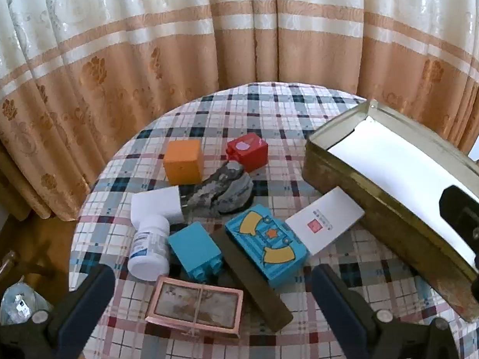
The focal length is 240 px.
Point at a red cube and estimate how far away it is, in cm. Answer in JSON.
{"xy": [248, 150], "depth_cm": 26.1}
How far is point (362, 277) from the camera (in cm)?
17.7
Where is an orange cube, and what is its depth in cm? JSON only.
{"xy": [183, 162], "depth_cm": 25.3}
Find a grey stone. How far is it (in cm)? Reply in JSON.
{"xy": [219, 190], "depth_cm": 22.5}
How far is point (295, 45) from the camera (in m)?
0.39
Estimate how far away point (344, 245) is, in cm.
20.2
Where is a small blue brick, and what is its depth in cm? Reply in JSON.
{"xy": [195, 252], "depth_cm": 18.5}
